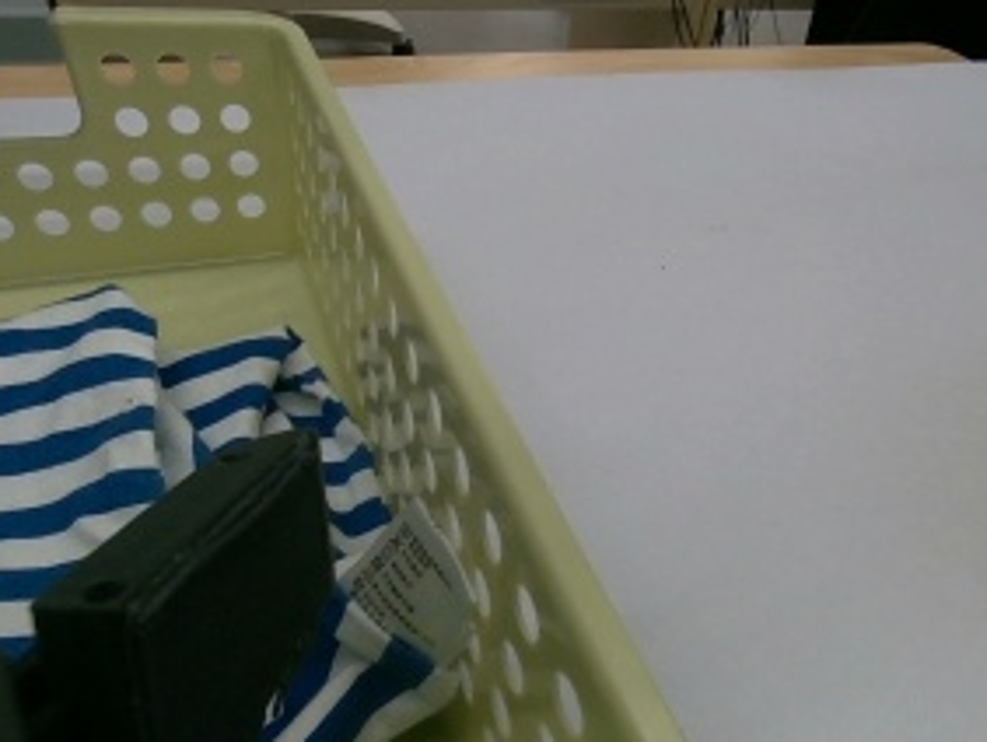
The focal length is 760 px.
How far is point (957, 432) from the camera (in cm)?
26.5
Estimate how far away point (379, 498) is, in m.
0.201
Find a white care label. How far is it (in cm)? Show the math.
Position in the image: (400, 579)
Edge pixels: (375, 543), (466, 634)
Size in the image = √((466 - 375)² + (634 - 543)²) = 129 px
True size ≈ 2.6 cm
Depth = focal length · true size / size in the image = 760 · 2.6 / 129 = 15.3 cm
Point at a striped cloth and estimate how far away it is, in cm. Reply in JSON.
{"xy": [26, 425], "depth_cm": 18.3}
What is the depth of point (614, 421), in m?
0.245
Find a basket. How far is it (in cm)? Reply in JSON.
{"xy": [204, 201], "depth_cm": 26.2}
